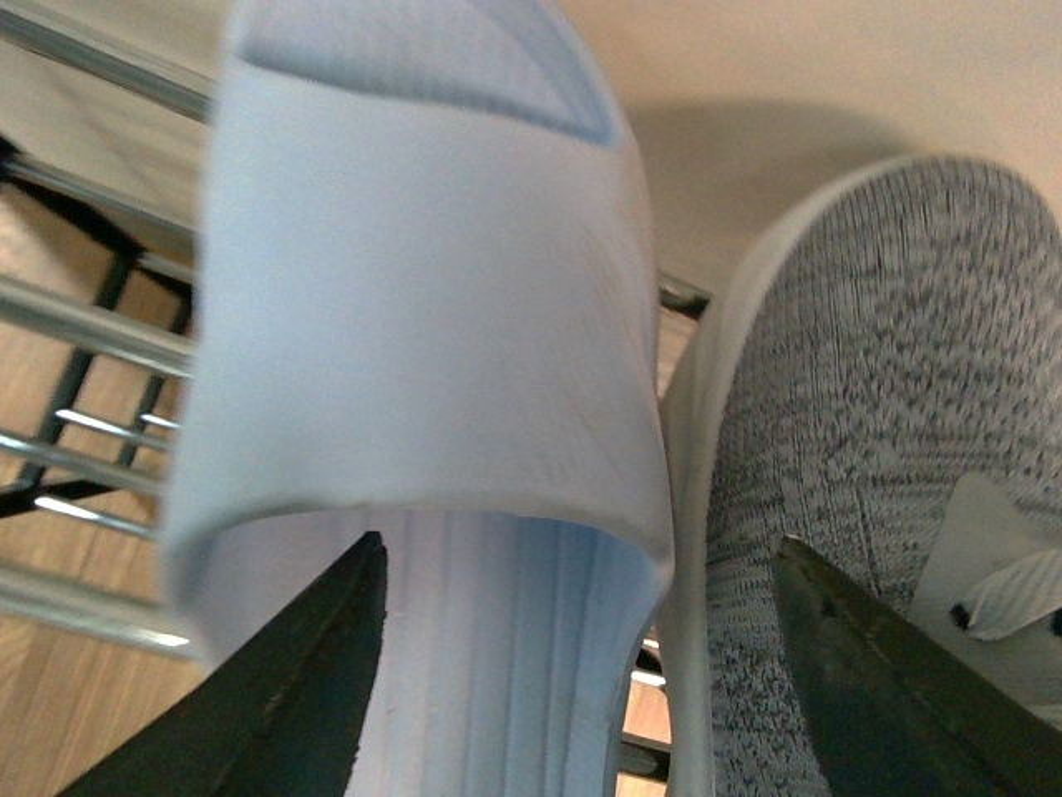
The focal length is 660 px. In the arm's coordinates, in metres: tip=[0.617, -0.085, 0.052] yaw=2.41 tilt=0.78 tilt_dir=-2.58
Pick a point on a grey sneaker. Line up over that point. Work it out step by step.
Grey sneaker: at (875, 361)
Where the gripper would land: (514, 553)
Offset right in the image ≈ 0.058 m
Offset up in the image ≈ 0.036 m
Image right, in the arm's axes = (cos(yaw), sin(yaw)) = (cos(2.41), sin(2.41)) = (-0.744, 0.668)
Image up, in the arm's axes = (-sin(yaw), cos(yaw)) = (-0.668, -0.744)
Move = offset right · image right + offset up · image up = 0.058 · (-0.744, 0.668) + 0.036 · (-0.668, -0.744) = (-0.067, 0.012) m
New position = tip + move = (0.617, -0.085) + (-0.067, 0.012) = (0.550, -0.073) m
Distance to move = √((-0.067)² + 0.012²) = 0.068 m
Lined up before the move (within 0.02 m)? 0.068 ≥ 0.02, so no
